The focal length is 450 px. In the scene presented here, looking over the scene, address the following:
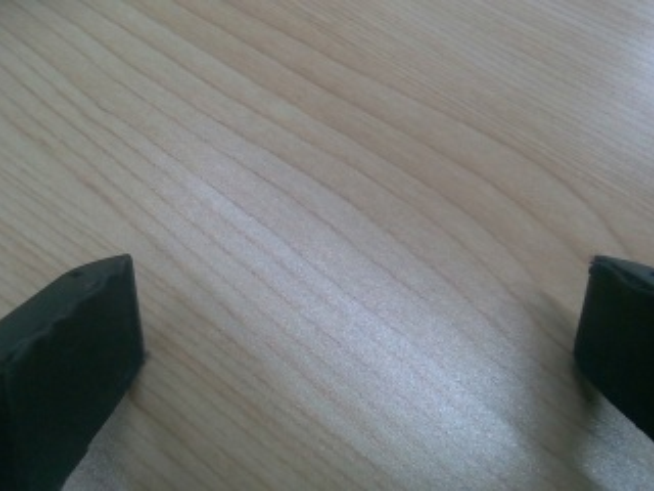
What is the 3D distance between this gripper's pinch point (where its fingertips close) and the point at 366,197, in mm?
19

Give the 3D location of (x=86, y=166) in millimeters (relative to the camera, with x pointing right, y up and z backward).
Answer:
(-65, 21, -118)

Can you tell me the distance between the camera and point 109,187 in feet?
0.377

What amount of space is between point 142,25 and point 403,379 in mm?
134

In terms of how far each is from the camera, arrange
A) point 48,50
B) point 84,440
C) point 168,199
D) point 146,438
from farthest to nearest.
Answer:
point 48,50 > point 168,199 > point 146,438 > point 84,440

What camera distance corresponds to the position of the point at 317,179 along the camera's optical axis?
0.384 feet

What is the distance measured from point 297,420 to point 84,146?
3.64 inches

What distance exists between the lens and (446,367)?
0.097m

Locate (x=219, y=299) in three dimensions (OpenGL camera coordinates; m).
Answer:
(-0.025, -0.013, -0.102)

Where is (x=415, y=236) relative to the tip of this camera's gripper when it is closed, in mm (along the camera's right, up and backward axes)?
(15, 9, 2)

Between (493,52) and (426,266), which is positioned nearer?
(426,266)

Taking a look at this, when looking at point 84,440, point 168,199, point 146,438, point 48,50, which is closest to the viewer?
point 84,440

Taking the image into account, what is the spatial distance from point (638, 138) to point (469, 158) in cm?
4.9

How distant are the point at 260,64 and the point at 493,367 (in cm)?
10.6

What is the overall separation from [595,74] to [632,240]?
0.184 feet

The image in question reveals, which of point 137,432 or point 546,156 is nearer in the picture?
point 137,432

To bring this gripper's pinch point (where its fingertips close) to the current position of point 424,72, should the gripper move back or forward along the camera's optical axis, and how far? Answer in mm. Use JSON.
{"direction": "forward", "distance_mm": 22}

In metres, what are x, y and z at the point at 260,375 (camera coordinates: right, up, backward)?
(-0.014, -0.028, -0.095)

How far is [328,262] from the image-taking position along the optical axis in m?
0.107

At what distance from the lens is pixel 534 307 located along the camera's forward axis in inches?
4.05

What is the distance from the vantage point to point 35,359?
2.17 inches

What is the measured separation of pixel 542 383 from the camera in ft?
0.314

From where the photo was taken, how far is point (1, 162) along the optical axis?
4.64 inches

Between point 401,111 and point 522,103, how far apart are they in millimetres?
35

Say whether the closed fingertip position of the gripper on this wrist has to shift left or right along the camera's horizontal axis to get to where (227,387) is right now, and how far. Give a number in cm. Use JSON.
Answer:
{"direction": "left", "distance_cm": 2.8}

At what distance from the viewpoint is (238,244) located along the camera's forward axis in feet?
0.356
